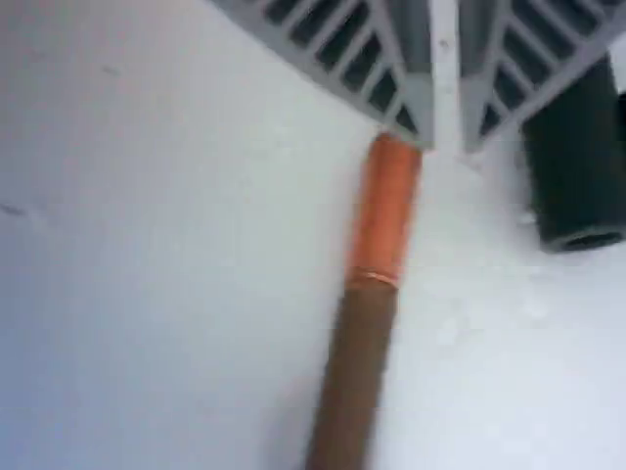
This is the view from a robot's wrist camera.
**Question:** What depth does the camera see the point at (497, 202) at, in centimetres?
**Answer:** It's 14.4 cm away.

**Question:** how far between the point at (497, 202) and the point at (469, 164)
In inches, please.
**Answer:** About 0.6 in.

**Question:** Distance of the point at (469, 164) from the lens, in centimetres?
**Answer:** Depth: 14.3 cm.

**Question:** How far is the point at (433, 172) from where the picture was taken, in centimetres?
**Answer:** Its depth is about 14.6 cm.

